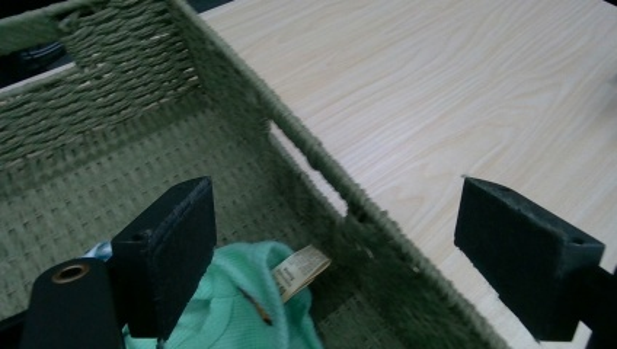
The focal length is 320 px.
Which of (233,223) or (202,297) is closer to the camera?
(202,297)

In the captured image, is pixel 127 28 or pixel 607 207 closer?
pixel 127 28

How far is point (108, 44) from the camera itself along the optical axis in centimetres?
25.5

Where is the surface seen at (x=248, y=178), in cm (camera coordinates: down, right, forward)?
(0.3, -5.4, 28.0)

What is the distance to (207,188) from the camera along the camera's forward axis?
0.092 m

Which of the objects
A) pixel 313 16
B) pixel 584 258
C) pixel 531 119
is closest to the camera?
pixel 584 258

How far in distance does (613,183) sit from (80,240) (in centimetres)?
46.7

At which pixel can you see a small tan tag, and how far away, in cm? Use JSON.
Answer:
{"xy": [301, 268], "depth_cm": 19.7}

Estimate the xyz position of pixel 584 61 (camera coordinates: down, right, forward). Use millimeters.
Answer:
(-138, 335, 382)

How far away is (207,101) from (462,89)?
0.910ft

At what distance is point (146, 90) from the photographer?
11.88 inches

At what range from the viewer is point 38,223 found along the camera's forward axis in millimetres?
255

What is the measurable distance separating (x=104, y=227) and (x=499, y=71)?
0.438 m

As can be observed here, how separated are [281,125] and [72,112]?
0.222m

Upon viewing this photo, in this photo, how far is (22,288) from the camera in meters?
0.229

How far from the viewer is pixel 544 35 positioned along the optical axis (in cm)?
40.7

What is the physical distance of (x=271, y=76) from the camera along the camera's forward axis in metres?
0.355

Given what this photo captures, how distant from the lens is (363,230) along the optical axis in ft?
0.522
